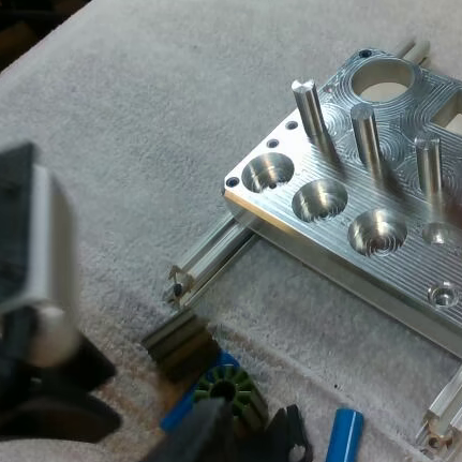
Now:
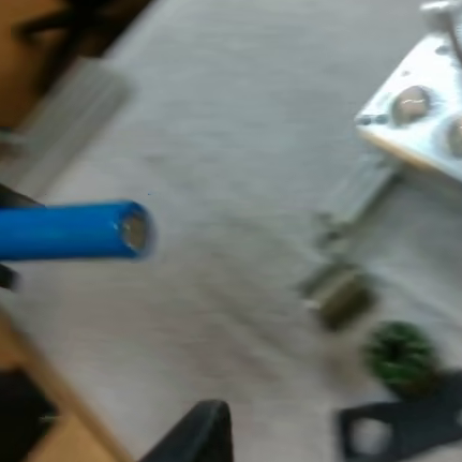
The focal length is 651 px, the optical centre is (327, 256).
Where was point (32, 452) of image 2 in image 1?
out of view
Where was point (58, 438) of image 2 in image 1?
out of view
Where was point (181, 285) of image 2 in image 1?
hidden
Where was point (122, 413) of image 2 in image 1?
out of view
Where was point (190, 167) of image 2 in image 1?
hidden
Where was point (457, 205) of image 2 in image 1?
[299, 263]
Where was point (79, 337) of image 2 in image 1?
out of view
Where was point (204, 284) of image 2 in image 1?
hidden
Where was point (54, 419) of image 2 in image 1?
out of view
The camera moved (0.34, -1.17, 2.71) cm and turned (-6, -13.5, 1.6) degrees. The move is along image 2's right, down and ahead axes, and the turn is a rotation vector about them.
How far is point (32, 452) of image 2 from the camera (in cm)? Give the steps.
Match in image 1: out of view, so can't triangulate
Estimated depth ≈ 50.4 cm
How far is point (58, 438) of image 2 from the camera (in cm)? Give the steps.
Match in image 1: out of view, so can't triangulate
Estimated depth ≈ 50.3 cm
